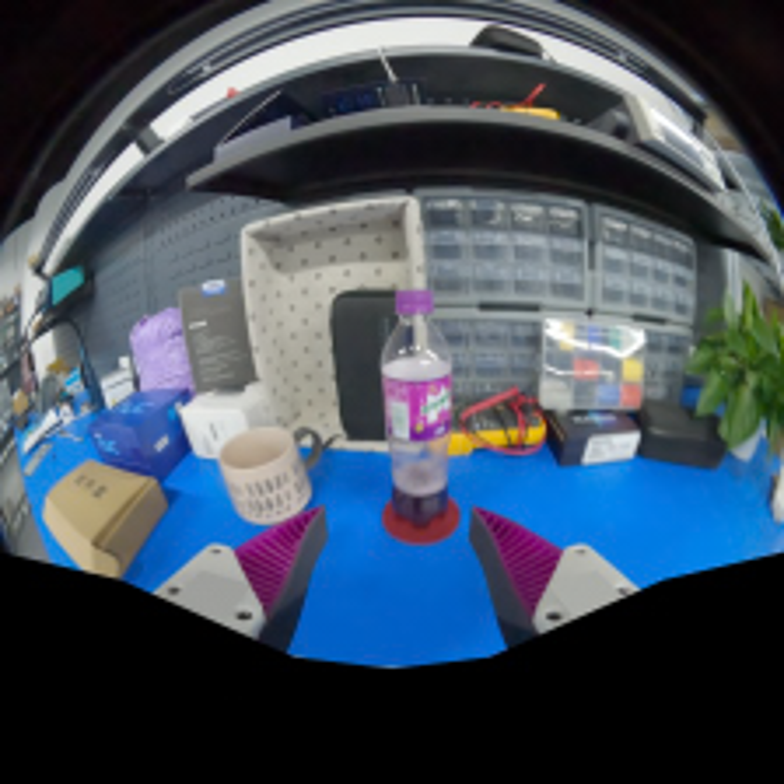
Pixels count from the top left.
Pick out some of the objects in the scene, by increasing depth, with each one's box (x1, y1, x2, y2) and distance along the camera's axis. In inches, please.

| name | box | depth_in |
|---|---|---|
| plastic bottle | [382, 290, 452, 525] | 9.1 |
| beige mug | [217, 427, 322, 525] | 11.2 |
| red round coaster | [382, 497, 458, 546] | 12.2 |
| black case | [332, 290, 396, 441] | 14.7 |
| clear plastic drawer cabinet | [416, 189, 588, 308] | 15.9 |
| white box | [182, 382, 273, 458] | 16.2 |
| polka dot fabric bin | [242, 196, 427, 438] | 17.1 |
| purple bag | [130, 308, 196, 392] | 18.0 |

